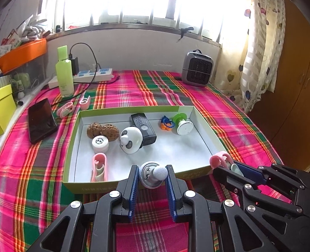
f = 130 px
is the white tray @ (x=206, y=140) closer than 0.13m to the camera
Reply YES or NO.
NO
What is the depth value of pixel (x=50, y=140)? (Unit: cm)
approx. 19.2cm
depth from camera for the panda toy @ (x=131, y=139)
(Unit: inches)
approx. 7.6in
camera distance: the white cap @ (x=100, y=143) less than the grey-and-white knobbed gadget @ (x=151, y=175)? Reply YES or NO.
NO
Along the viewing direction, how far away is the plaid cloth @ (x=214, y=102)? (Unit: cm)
approx. 40.2cm
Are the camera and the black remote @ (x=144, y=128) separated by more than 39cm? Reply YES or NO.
NO
